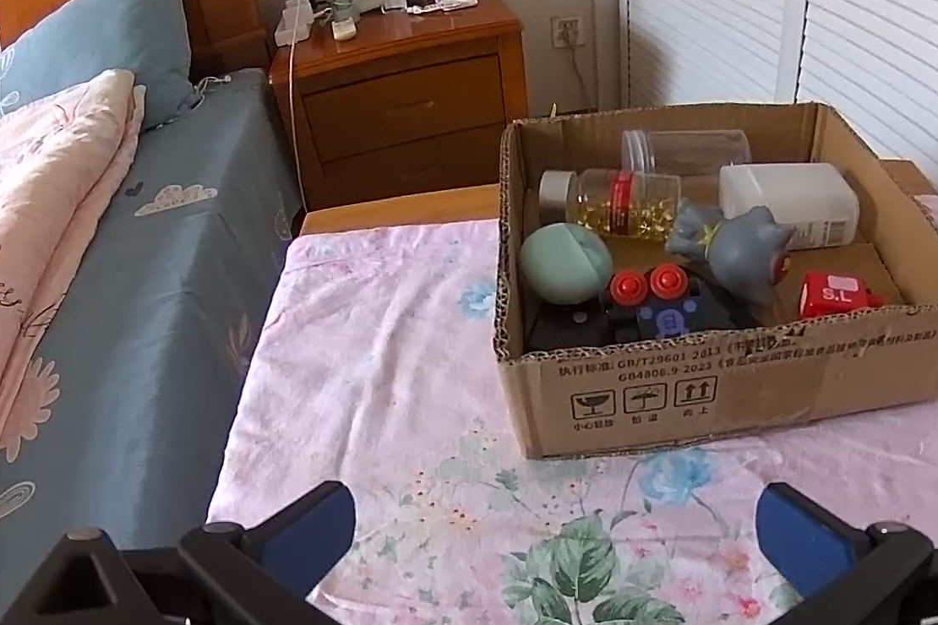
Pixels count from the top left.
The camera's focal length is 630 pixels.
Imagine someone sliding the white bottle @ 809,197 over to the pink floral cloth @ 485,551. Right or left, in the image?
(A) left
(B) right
(A) left
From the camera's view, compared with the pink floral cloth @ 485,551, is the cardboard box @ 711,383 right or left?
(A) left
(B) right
(B) right
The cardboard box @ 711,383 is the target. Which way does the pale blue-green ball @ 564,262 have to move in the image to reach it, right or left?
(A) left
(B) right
(B) right
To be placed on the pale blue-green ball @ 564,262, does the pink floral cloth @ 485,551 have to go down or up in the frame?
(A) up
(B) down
(A) up
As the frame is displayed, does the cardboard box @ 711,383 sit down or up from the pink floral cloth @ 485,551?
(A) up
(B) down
(A) up
